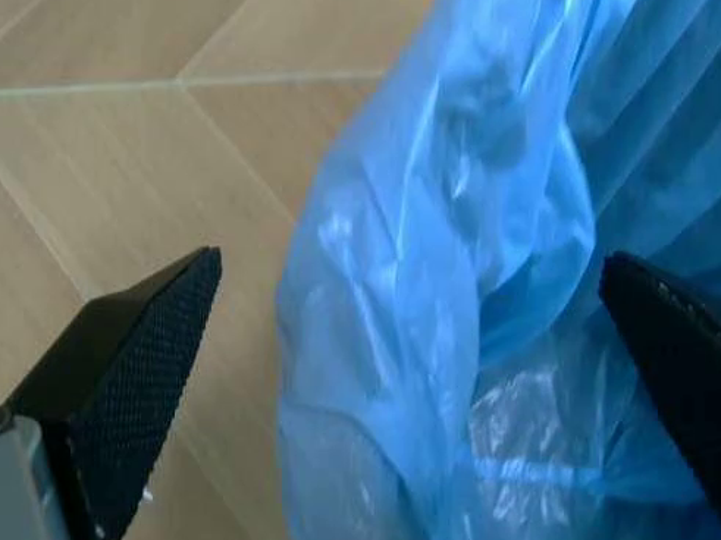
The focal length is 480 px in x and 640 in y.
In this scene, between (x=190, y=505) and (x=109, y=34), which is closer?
(x=190, y=505)

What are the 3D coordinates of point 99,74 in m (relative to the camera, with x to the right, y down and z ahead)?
(-0.217, -0.122, 0.396)

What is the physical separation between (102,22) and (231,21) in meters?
0.111

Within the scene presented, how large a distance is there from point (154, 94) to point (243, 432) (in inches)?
8.65

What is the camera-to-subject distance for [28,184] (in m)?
0.375

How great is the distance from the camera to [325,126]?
1.256 ft

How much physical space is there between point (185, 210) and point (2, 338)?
145mm

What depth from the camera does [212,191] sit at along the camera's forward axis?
1.217ft

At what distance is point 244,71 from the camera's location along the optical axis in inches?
15.56

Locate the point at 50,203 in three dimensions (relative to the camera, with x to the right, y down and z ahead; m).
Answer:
(-0.240, -0.039, 0.371)

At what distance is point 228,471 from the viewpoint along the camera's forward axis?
0.321 m

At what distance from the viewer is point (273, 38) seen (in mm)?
402

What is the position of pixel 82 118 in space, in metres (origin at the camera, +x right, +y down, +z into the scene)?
(-0.225, -0.092, 0.387)

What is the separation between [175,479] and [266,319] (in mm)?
99

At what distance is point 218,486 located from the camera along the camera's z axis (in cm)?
32.0

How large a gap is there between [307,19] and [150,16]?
0.444 feet

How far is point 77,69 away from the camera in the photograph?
39.7 centimetres

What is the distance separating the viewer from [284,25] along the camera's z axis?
0.405 meters

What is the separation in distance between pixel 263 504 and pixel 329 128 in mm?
216
